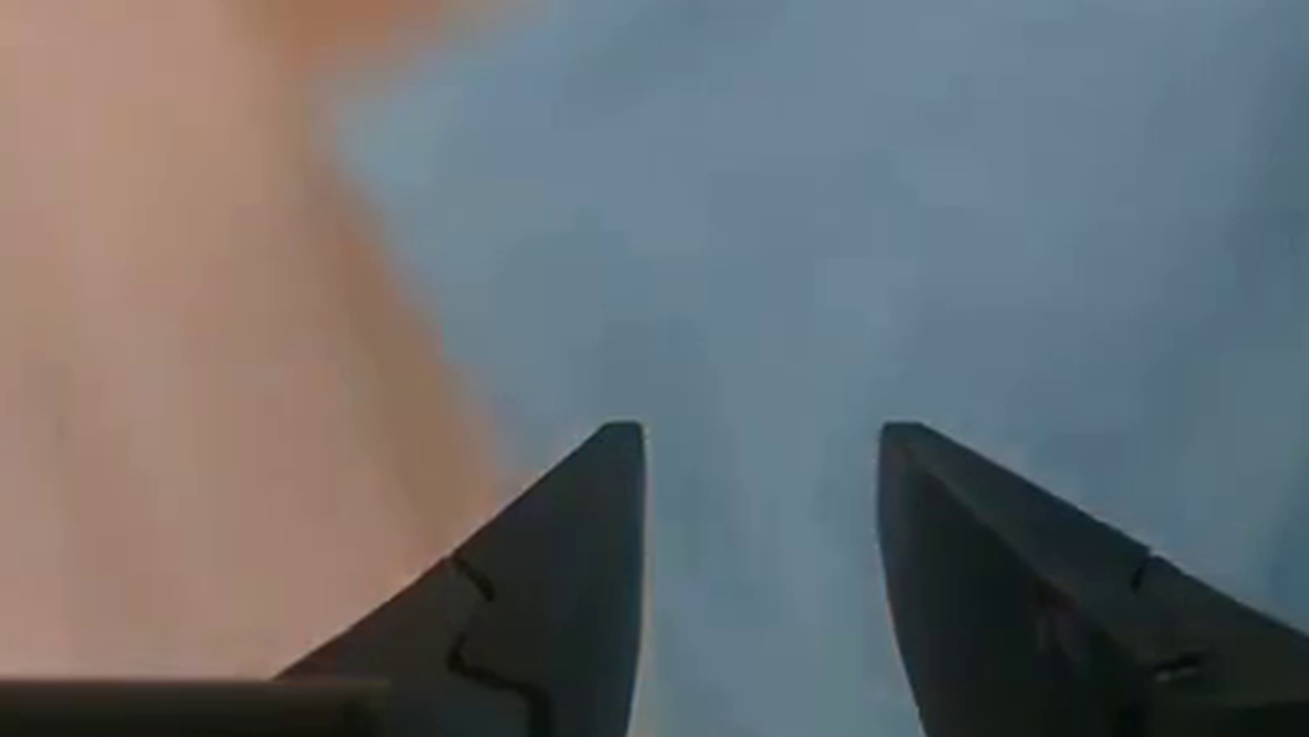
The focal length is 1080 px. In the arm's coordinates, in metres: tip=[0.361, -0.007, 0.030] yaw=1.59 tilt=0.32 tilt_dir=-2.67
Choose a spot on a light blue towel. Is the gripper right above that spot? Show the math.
Light blue towel: pixel (1105, 123)
Going straight down, the gripper lands at: (775, 392)
Gap right in the picture ~ 0.044 m
Gap up in the picture ~ 0.037 m
Picture right, in the arm's axes = (cos(yaw), sin(yaw)) = (cos(1.59), sin(1.59)) = (-0.019, 1.000)
Picture up, in the arm's axes = (-sin(yaw), cos(yaw)) = (-1.000, -0.019)
Move = gap right * picture right + gap up * picture up = 0.044 * (-0.019, 1.000) + 0.037 * (-1.000, -0.019) = (-0.038, 0.043) m
New position = tip + move = (0.361, -0.007) + (-0.038, 0.043) = (0.323, 0.036) m
Length of the move = sqrt((-0.038)**2 + 0.043**2) = 0.057 m
Lined up (within 0.02 m)? 0.057 >= 0.02, so no
